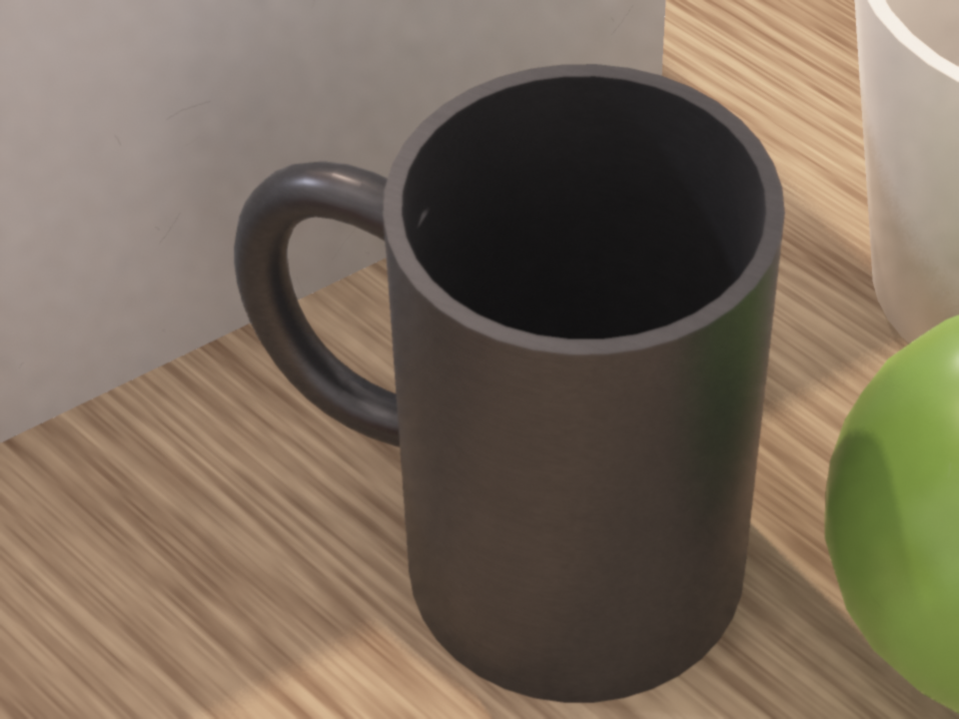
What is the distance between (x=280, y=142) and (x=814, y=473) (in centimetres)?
12.5

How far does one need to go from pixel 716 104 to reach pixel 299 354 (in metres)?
0.10

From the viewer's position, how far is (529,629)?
437 millimetres

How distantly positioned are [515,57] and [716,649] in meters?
0.13

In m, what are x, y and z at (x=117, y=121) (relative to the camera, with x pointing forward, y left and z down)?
(0.454, 0.068, -0.044)

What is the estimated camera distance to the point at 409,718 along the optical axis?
45.2cm

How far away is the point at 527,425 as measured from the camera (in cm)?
39.2

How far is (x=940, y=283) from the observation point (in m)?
0.48

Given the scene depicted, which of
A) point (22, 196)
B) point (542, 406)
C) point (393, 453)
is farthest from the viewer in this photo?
point (393, 453)

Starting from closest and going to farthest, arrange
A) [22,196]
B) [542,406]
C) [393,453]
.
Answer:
[542,406] → [22,196] → [393,453]

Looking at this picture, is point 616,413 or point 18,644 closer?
point 616,413

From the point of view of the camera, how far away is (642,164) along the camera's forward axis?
429 mm

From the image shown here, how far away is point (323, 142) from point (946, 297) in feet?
0.42

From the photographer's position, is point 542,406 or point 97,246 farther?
point 97,246

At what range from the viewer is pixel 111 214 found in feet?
1.54

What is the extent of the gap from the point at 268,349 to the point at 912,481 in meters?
0.13

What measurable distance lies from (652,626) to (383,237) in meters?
0.09

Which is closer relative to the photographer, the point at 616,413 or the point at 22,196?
the point at 616,413

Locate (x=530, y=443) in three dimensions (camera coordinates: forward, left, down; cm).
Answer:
(39.5, -0.8, 1.4)

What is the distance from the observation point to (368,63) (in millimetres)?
482

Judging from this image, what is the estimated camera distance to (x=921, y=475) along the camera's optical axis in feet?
1.34

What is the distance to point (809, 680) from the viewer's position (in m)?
0.46

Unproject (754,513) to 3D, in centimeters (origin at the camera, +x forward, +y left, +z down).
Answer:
(48.0, -5.4, 3.0)
